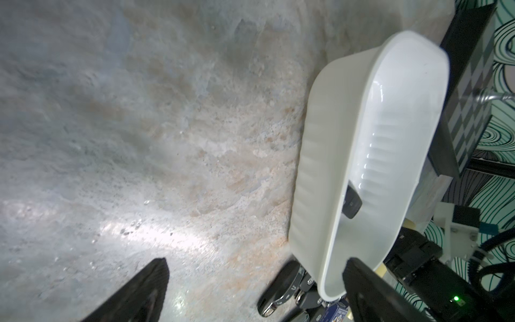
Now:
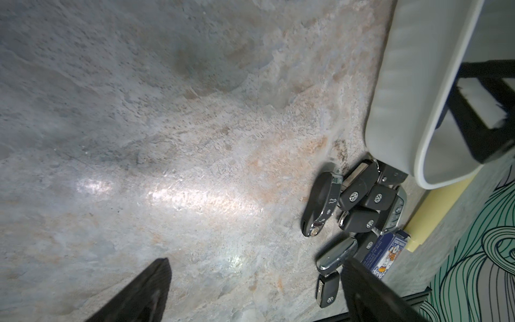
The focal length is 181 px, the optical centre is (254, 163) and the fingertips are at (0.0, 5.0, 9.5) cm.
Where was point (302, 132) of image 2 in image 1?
[275, 232]
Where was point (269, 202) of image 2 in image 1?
[241, 289]
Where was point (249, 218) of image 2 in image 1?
[222, 304]
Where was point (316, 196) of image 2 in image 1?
[282, 280]
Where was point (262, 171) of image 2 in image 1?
[239, 264]
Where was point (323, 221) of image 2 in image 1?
[280, 303]
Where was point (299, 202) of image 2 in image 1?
[265, 285]
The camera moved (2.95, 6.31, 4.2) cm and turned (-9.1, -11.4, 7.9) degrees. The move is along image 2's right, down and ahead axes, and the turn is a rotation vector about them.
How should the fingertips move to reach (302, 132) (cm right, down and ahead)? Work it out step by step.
In image 1: (275, 232)
Lens distortion: small, but non-square pixels can throw off triangulation
Depth by eye: about 17.2 cm
Right of the camera: about 4.6 cm
Down from the camera: about -2.7 cm
Offset = (right, down, depth) - fingertips = (4.6, -2.7, 17.2) - (0.0, 5.0, 9.5) = (4.6, -7.7, 7.7) cm
Would the fingertips close on that exact spot? no
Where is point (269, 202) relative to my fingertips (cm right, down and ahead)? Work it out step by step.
In image 1: (241, 289)
Lens distortion: small, but non-square pixels can throw off triangulation
Depth by eye: about 18.6 cm
Right of the camera: about 1.6 cm
Down from the camera: about 3.8 cm
Offset = (right, down, depth) - fingertips = (1.6, 3.8, 18.6) - (0.0, 5.0, 9.5) = (1.6, -1.2, 9.1) cm
Would the fingertips close on that exact spot? no
